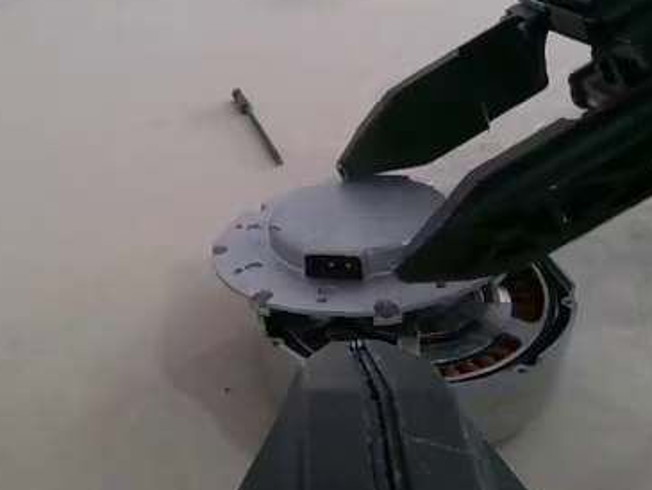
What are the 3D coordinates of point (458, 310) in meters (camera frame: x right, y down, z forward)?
(0.031, 0.016, 0.170)

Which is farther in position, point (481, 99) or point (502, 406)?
point (481, 99)

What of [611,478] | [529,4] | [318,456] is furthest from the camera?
[529,4]

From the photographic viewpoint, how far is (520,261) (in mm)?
163

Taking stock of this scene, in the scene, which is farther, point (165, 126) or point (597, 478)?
point (165, 126)

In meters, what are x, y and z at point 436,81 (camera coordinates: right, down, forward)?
(0.033, -0.049, 0.219)

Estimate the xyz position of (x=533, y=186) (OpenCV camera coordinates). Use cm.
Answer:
(4.4, -1.2, 15.5)

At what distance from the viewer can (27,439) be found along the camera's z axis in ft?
0.55

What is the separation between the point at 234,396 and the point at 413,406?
0.11m

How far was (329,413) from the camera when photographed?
7.1cm

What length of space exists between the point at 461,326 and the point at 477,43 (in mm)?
96

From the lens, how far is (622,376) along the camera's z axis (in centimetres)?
18.0

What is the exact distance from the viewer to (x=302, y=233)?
184 mm

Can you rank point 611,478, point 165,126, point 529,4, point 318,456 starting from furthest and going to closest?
point 165,126
point 529,4
point 611,478
point 318,456

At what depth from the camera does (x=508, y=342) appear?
162 mm

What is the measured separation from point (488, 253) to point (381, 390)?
0.09 meters

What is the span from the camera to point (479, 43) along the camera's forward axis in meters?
0.22

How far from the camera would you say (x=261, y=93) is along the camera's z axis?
0.36m

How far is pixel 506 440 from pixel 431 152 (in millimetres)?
100

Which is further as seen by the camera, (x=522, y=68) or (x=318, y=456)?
(x=522, y=68)

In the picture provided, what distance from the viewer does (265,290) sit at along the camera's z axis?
171 mm

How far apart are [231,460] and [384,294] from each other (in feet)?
0.17

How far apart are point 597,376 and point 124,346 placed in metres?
0.13
